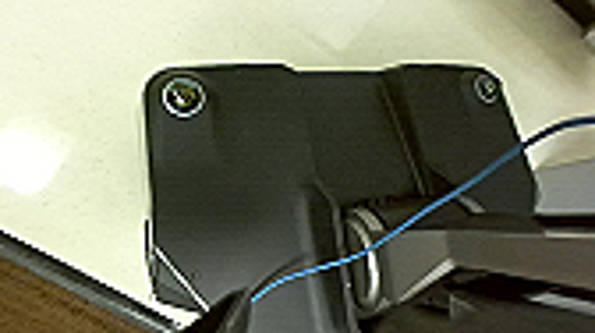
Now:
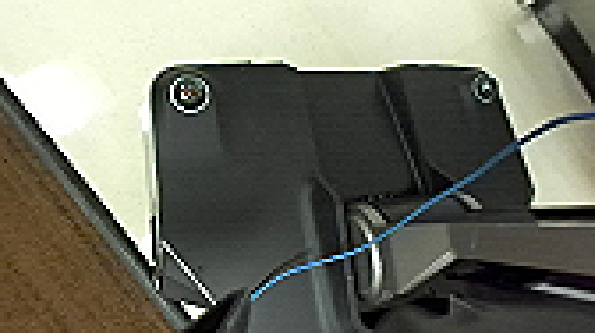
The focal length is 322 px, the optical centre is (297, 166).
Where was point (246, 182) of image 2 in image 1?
[240, 186]
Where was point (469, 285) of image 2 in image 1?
[468, 294]
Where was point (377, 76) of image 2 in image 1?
[376, 76]
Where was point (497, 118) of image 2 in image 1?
[500, 118]
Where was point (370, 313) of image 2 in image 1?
[366, 320]
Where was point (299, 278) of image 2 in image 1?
[295, 285]
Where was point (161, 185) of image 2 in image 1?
[154, 189]
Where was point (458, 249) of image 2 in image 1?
[457, 257]
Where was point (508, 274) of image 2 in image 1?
[509, 283]
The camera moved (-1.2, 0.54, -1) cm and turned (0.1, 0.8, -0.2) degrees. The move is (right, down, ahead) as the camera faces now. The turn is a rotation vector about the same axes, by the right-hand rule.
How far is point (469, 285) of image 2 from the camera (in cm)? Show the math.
Same point in image 1: (468, 294)
Lens distortion: small
With the camera's turn undone = (468, 294) rotated by (-0.1, -0.8, 0.2) degrees = (462, 294)
Parallax in y = 294 - 285 = 9 px, too small to triangulate
Depth: about 32.1 cm
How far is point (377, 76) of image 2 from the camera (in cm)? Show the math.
Same point in image 1: (376, 76)
Lens distortion: small
With the camera's turn undone = (376, 76) rotated by (-0.1, -0.8, 0.2) degrees = (372, 77)
Parallax in x = 372 - 377 = -5 px, too small to triangulate
Depth: about 60.7 cm
